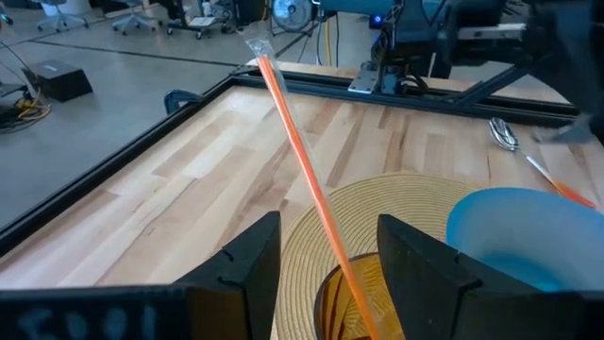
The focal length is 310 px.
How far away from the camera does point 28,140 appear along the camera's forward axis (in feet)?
8.532

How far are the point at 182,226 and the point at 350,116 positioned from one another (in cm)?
42.9

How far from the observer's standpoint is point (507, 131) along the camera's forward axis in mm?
594

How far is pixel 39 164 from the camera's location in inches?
92.04

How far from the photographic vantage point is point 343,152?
57.7 cm

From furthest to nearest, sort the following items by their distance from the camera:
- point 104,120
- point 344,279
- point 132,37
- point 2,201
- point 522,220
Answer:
point 132,37 → point 104,120 → point 2,201 → point 522,220 → point 344,279

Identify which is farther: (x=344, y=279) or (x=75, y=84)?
(x=75, y=84)

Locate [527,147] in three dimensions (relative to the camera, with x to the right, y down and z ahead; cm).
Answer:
(43.2, -4.8, 58.7)

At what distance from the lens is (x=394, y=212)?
1.473 ft

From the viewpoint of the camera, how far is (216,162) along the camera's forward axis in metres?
0.545

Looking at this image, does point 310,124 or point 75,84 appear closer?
point 310,124

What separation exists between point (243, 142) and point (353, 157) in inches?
8.48

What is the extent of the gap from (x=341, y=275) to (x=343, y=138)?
412mm

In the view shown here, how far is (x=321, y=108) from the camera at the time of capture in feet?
2.365

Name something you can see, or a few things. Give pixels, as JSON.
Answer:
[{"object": "orange straw", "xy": [307, 170]}]

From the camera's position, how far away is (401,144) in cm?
59.9

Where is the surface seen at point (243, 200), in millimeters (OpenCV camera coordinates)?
(-95, 43, 470)

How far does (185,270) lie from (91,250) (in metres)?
0.132
